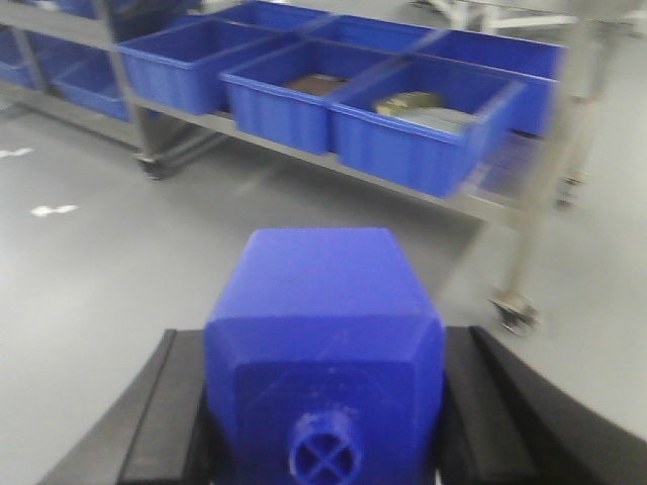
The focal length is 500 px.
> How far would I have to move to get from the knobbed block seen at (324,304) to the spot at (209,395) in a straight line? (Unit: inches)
I get 1.1 inches.
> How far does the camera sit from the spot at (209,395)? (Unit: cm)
9.4 centimeters, roughly.
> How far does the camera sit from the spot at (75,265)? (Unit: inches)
66.0 inches from the camera.
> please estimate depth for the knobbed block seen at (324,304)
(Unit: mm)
97 millimeters from the camera.
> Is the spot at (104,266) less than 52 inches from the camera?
No
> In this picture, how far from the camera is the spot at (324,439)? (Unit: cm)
Close to 8.7 centimeters.
